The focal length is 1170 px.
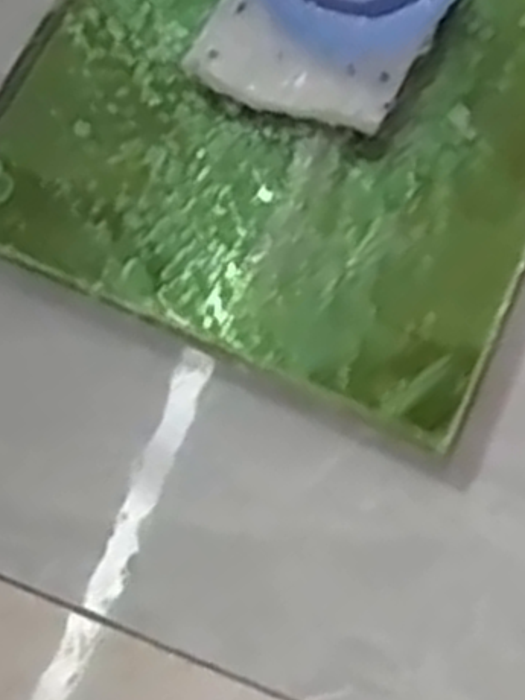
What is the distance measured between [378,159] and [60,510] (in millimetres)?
57

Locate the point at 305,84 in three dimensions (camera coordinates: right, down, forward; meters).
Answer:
(0.005, -0.032, 0.142)

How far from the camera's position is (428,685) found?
0.438 ft

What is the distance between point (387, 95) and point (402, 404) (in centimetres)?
3.8

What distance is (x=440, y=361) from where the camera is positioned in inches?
5.46

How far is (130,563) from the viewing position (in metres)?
0.138

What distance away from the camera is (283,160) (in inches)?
5.62

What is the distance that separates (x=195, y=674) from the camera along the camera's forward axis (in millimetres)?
135

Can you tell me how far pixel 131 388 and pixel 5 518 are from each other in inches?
0.83

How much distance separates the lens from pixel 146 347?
14.3cm

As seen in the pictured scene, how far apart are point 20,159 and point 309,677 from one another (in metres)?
0.071

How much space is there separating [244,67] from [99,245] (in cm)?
2.8

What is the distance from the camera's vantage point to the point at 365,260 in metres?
0.140

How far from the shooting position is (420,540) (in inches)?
5.41

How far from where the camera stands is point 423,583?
0.447 ft

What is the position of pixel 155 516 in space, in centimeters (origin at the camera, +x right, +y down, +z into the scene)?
(-1.2, 2.0, 13.9)

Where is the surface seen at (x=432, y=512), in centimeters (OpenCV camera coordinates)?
(2.0, 1.9, 13.8)
